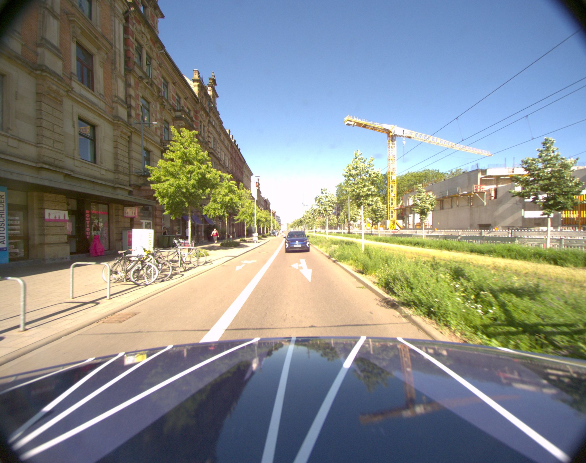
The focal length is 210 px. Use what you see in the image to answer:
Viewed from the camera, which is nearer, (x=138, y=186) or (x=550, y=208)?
(x=550, y=208)

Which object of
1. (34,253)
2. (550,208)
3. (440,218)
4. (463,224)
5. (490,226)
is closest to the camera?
(34,253)

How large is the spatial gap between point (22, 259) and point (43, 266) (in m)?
1.05

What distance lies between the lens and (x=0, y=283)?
20.7 feet

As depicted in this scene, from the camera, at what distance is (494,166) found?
32901mm

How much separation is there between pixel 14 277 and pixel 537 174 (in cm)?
2396

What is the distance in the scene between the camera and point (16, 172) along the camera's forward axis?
8208 millimetres

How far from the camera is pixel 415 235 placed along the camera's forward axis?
23.9 metres

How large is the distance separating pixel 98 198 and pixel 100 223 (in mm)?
4113

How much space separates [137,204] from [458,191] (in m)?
46.1

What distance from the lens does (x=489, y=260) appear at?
1077 cm

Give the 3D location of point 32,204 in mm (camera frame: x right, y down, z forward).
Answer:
(-11159, -1258, 8770)

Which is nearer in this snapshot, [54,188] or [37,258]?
[54,188]

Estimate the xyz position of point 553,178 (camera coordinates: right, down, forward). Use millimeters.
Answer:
(13941, -2982, 11050)

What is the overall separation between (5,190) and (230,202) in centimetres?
1322

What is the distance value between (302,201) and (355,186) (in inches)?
1375

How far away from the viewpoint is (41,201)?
8.89 m

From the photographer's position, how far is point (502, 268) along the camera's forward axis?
8.87 meters

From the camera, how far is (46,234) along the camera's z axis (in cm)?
899

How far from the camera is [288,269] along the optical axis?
9.04 m

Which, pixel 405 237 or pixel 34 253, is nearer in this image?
pixel 34 253

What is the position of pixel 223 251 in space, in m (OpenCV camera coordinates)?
(-5.61, 1.38, 16.26)

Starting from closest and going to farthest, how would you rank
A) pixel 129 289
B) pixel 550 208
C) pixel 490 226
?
pixel 129 289 → pixel 550 208 → pixel 490 226
